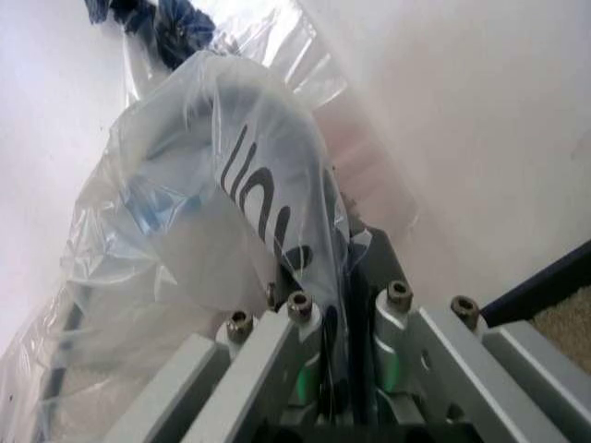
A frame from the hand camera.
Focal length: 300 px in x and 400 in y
Question: At what distance from the camera does pixel [16, 182] appear in cm? Digits only.
Answer: 43.6

Question: Say the depth of pixel [267, 37]. (Unit: cm) Digits only.
Answer: 31.0

Question: How far from the camera would you say pixel [409, 95] is in cm? Digits only.
Answer: 34.5

Question: Compute the depth of pixel [97, 53] in camera coordinates. (Unit: cm) Digits only.
Answer: 35.9

Question: Along the viewing direction, how far away is pixel [42, 119] in cm? Digits only.
Answer: 39.6

Question: More than 70cm between the camera and pixel [490, 156]?
Answer: nope

